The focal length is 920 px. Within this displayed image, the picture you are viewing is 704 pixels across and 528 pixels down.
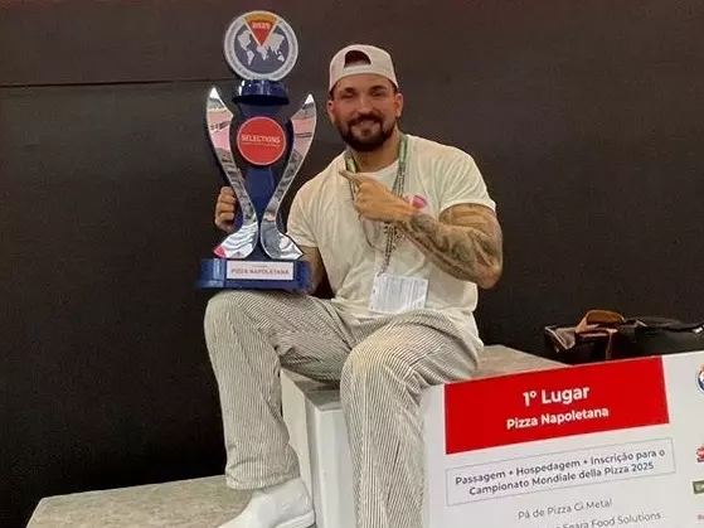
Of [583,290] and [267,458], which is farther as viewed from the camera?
[583,290]

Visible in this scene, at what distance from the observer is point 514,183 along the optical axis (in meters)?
2.75

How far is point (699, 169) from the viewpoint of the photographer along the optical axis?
2.85 metres

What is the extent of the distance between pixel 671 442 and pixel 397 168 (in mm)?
804

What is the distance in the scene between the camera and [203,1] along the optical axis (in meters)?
2.64

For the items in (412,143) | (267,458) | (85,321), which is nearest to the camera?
(267,458)

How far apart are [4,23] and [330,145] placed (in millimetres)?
938

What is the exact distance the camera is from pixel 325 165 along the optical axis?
8.69 feet

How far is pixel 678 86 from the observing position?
2854mm

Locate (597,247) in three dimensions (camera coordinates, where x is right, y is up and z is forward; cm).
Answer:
(75, 5, 279)

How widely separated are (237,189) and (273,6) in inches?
39.6

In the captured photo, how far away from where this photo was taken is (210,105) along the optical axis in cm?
182

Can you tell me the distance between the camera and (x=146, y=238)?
2577 millimetres

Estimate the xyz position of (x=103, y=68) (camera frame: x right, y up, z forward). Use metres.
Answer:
(-0.68, 0.54, 2.59)

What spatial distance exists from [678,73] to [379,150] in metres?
1.31

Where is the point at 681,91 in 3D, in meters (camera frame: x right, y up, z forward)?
(1.04, 0.54, 2.85)

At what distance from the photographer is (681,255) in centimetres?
284

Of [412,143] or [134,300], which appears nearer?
[412,143]

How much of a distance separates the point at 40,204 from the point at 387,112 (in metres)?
1.07

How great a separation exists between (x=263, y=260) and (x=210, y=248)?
84 centimetres

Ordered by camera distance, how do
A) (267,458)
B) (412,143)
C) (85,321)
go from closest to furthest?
(267,458) < (412,143) < (85,321)

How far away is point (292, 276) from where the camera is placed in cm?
179

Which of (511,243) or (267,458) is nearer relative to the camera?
(267,458)
